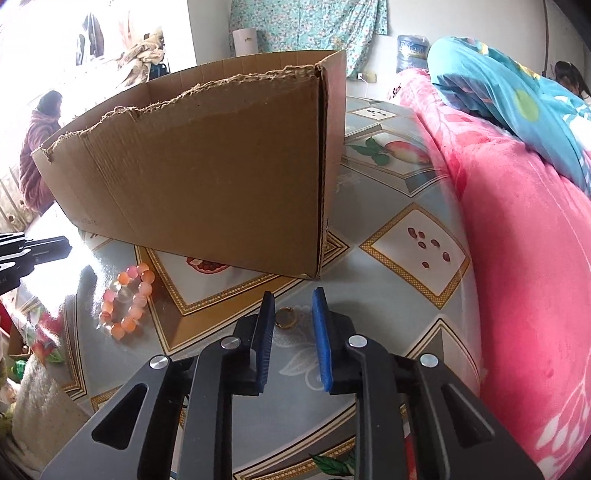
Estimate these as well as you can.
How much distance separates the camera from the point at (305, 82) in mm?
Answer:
61 mm
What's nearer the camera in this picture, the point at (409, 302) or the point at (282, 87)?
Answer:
the point at (282, 87)
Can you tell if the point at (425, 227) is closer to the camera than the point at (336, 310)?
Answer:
no
